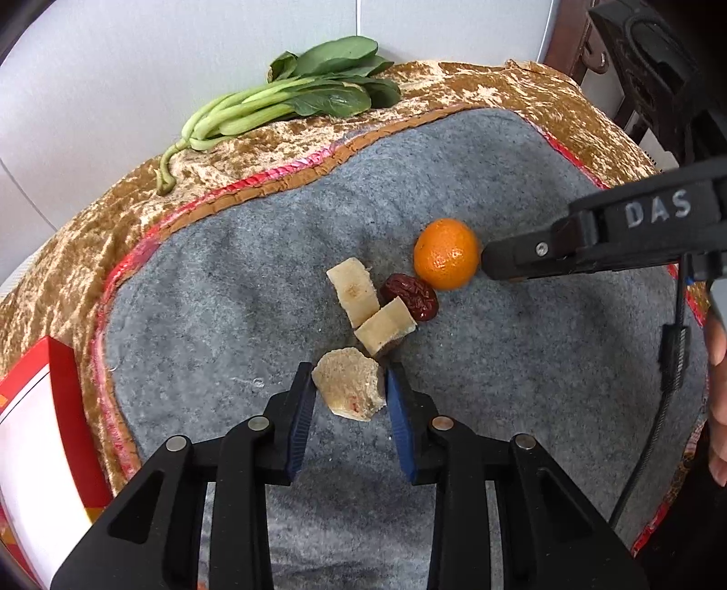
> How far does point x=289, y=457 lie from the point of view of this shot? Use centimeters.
6.9 cm
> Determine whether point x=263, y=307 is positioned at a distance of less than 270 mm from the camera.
Yes
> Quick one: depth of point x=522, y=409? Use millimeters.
105 mm
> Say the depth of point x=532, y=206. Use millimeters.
161 mm
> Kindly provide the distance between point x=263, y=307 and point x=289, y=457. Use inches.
3.2 in
